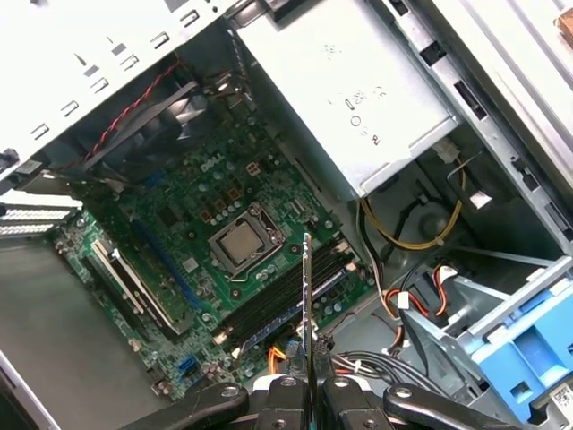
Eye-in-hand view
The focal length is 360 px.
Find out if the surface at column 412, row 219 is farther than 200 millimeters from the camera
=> yes
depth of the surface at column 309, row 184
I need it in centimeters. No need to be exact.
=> 37
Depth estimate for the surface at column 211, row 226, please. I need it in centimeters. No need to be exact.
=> 36
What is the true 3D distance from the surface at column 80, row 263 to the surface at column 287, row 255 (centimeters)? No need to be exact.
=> 21
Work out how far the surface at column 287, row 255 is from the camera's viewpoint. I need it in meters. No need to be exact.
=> 0.36
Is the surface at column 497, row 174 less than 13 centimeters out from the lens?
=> no
